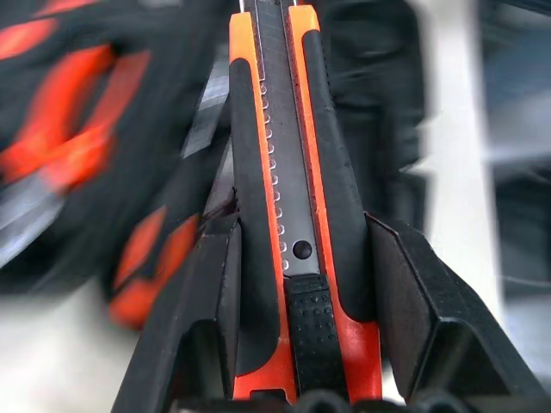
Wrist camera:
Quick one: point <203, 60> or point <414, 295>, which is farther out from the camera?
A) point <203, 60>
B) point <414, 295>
A)
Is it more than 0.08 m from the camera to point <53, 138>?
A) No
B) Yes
B)
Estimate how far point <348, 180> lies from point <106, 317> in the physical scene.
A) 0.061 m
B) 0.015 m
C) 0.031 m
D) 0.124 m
D)
